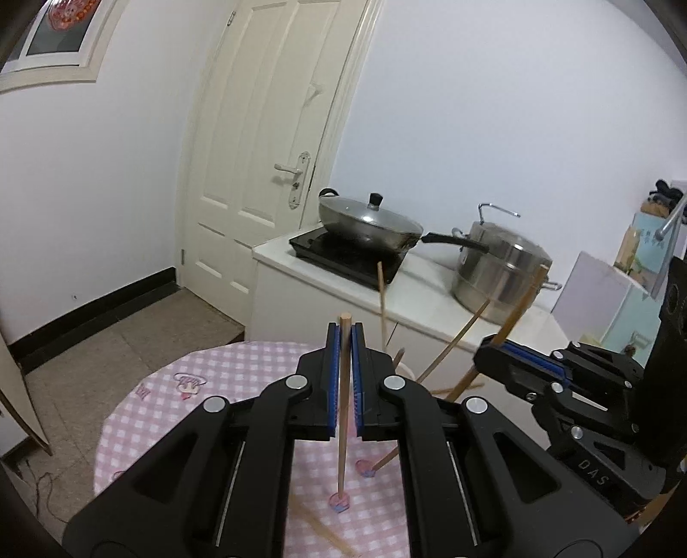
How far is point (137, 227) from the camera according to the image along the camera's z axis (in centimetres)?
118.1

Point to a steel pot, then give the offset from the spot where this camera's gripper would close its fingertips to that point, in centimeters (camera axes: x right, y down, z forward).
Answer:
(503, 274), offset (40.3, -1.0, 46.3)

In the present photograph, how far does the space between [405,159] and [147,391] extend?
1.012 m

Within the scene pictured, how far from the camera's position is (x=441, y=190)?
91.3 centimetres

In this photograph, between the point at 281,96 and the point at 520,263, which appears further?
the point at 281,96

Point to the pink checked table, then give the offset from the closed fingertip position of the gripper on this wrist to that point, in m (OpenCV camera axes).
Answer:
(223, 378), offset (-0.194, 0.145, 0.230)

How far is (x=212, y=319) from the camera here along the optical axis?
143.1 cm

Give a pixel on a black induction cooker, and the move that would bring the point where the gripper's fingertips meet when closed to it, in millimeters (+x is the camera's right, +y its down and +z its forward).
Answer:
(344, 253), offset (-4, -64, 568)

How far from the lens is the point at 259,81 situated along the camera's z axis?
1.013 m

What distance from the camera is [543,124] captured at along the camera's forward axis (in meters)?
0.688

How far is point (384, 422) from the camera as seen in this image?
66 mm

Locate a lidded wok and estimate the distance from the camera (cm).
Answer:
[369, 223], 63.6 cm

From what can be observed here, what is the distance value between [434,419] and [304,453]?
0.319m

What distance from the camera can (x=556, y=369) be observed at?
107 mm

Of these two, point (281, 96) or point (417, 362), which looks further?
point (281, 96)

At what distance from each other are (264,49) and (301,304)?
1.243m

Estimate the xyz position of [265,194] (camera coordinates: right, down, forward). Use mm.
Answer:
(-374, -328, 1171)

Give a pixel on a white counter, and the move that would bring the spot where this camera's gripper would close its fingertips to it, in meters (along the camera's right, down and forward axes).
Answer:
(344,292), offset (-0.003, 0.028, 0.469)

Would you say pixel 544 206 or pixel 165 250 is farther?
pixel 165 250

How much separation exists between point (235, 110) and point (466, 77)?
1.078 meters

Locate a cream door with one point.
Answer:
[266, 150]

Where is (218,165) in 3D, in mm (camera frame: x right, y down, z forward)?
(-673, -528, 1225)

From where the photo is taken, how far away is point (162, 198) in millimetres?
1281
